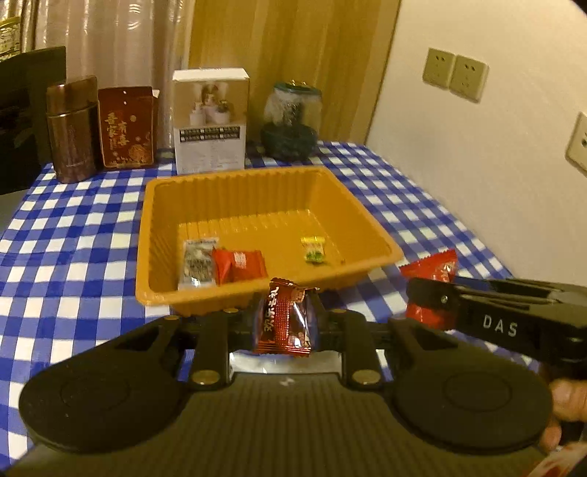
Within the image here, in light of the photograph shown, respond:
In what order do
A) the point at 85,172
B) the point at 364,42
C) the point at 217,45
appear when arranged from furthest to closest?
the point at 364,42 → the point at 217,45 → the point at 85,172

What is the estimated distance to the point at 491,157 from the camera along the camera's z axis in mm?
413

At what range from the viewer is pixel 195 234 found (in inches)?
14.42

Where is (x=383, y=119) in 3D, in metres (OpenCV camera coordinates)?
(0.272, -0.317, 0.688)

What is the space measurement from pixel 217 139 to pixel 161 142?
0.19 metres

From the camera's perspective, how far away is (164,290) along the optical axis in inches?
9.58

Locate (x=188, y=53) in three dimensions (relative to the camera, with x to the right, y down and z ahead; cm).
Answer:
(-20.5, -37.3, 45.8)

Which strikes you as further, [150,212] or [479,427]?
[150,212]

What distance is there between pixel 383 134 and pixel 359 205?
45.3cm

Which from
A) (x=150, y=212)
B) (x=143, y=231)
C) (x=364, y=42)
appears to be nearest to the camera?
(x=143, y=231)

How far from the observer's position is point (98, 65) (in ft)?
3.04

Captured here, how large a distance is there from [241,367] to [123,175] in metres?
0.43

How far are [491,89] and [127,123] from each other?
69.8cm

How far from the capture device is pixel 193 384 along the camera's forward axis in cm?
5.7

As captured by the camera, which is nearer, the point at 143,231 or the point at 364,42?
the point at 143,231

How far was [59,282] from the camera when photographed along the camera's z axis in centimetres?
24.5

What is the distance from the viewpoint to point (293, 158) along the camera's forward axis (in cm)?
57.8

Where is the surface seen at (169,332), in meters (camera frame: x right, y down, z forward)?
(-0.038, 0.033, 0.079)

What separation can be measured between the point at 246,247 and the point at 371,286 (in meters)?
0.17

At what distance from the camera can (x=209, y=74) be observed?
41.0cm

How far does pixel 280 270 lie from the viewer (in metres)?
0.34

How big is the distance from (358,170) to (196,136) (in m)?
0.37

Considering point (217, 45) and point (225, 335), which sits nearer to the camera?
point (225, 335)
